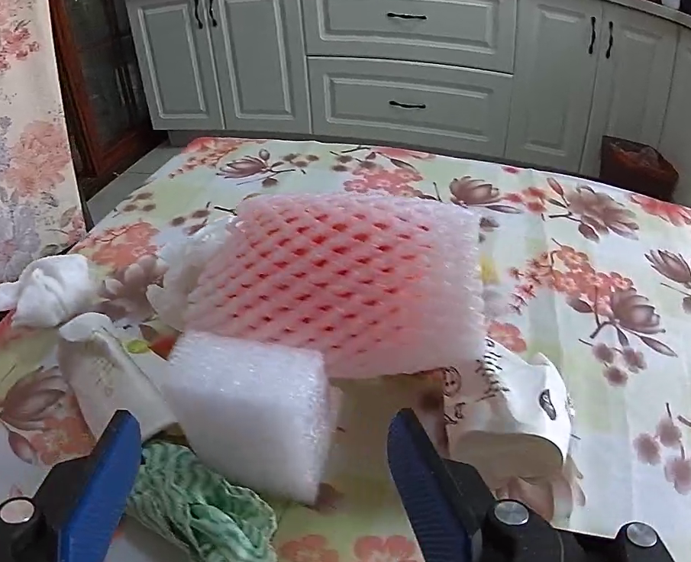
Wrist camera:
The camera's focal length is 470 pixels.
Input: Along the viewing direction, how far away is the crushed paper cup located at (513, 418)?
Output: about 0.173 m
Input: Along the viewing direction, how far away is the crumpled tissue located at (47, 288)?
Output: about 0.261 m
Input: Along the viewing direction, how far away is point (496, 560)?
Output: about 0.068 m
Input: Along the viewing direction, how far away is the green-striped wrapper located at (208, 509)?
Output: about 0.158 m
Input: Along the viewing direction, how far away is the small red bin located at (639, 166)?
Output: about 1.254 m
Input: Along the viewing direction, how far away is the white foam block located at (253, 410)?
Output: about 0.147 m
